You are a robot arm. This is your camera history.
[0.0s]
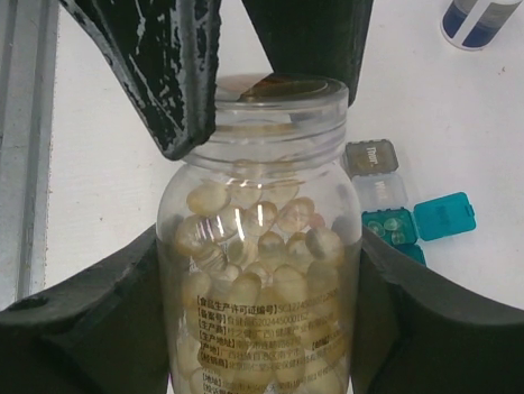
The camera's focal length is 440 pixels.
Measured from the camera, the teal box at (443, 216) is 0.312 meters away.
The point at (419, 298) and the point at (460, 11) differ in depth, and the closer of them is the point at (419, 298).
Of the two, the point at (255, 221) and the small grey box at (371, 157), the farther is the small grey box at (371, 157).
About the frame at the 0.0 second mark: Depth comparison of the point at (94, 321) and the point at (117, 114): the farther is the point at (117, 114).
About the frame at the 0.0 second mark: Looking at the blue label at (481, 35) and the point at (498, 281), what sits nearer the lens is the point at (498, 281).
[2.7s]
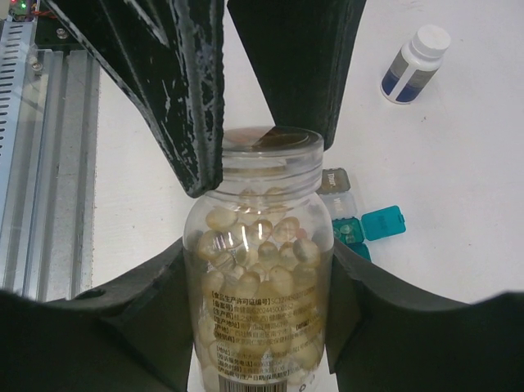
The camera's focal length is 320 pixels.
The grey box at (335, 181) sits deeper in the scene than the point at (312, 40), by 0.256 meters.
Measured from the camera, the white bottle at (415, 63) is 0.363 meters away.
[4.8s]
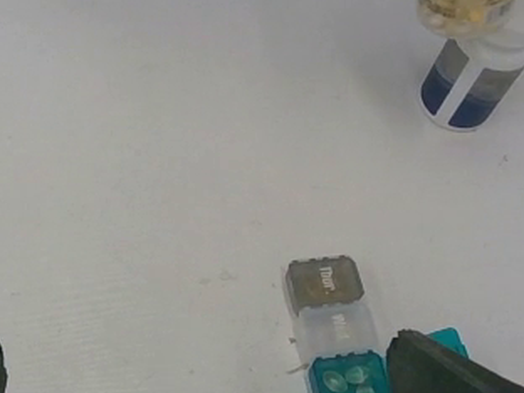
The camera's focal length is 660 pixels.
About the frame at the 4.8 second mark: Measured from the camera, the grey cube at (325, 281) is 0.365 meters away.
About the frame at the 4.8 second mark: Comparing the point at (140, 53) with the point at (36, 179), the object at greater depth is the point at (140, 53).
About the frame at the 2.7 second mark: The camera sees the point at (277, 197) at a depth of 0.087 meters.
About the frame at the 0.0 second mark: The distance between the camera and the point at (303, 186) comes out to 0.090 meters.
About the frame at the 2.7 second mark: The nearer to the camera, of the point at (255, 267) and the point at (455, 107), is the point at (255, 267).
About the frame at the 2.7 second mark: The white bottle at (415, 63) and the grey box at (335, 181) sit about 0.170 meters from each other.
